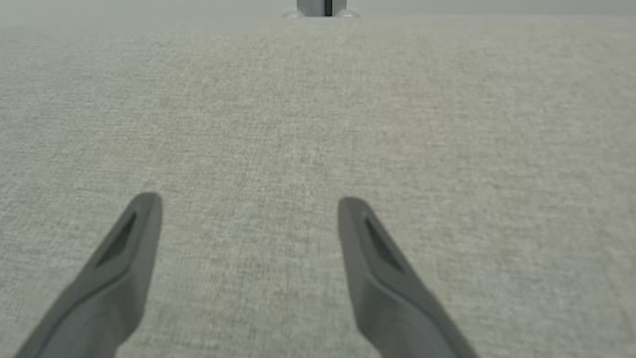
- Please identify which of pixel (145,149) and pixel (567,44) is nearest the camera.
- pixel (145,149)
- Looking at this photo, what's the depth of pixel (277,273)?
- 5.2 in
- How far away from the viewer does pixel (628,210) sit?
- 6.1 in
